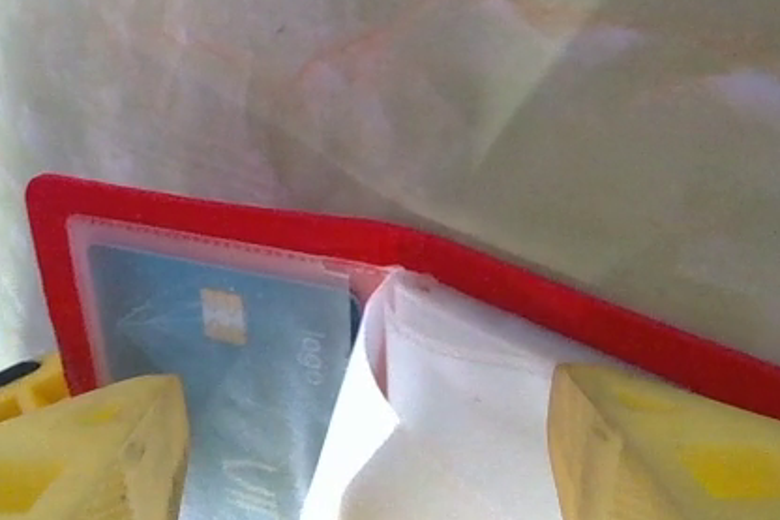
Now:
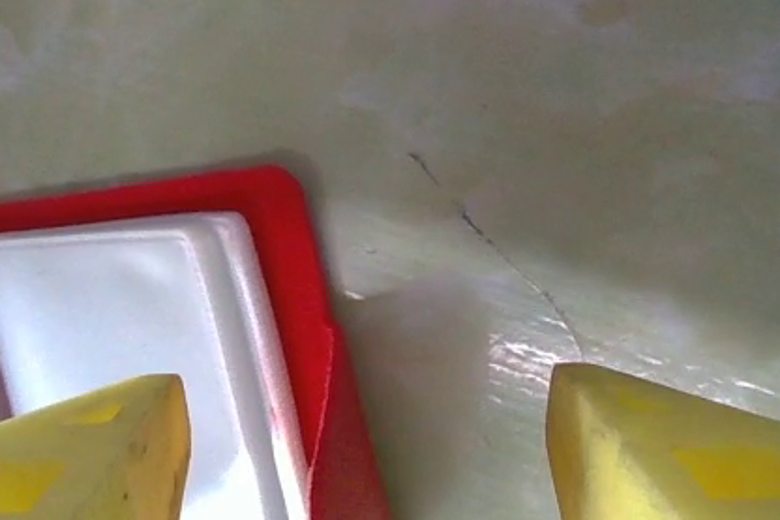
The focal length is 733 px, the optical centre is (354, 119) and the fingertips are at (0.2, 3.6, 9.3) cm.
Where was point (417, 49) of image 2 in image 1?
out of view
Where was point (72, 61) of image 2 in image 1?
[332, 194]
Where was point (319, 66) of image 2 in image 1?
[645, 225]
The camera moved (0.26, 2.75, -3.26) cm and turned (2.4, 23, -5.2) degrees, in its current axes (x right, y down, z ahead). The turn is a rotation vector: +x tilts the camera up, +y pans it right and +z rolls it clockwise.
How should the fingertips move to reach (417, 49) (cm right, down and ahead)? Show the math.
Match in image 1: out of view, so can't triangulate
Depth ≈ 12.1 cm
Right of the camera = (x - centre x) * depth / focal length = (417 - 354) * 12.1 / 733 = 1.0 cm
Down from the camera = (y - centre y) * depth / focal length = (49 - 119) * 12.1 / 733 = -1.2 cm
Offset = (right, down, depth) - fingertips = (1.0, -1.2, 12.1) - (0.2, 3.6, 9.3) = (0.8, -4.8, 2.8) cm
Between the fingers? no
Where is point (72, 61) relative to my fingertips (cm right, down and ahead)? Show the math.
Match in image 1: (332, 194)
Lens distortion: small
Corrected for the turn = (332, 194) rotated by (-2.4, -23, 5.2) degrees = (7, 218)
Parallax in y = 218 - 61 = 157 px
Pixels from centre = 218 - 119 = 99 px
Depth = (focal length * move down - pixels from centre * move ahead) / parallax = (733 * 2.75 - 99 * (-3.26)) / 157 = (2015.75 - (-322.74)) / 157 = 2338.49 / 157 = 14.9 cm
Right of the camera = (x - centre x) * depth / focal length = (72 - 354) * 14.9 / 733 = -5.7 cm
Down from the camera = (y - centre y) * depth / focal length = (61 - 119) * 14.9 / 733 = -1.2 cm
Offset = (right, down, depth) - fingertips = (-5.7, -1.2, 14.9) - (0.2, 3.6, 9.3) = (-5.9, -4.8, 5.6) cm
Between the fingers? no
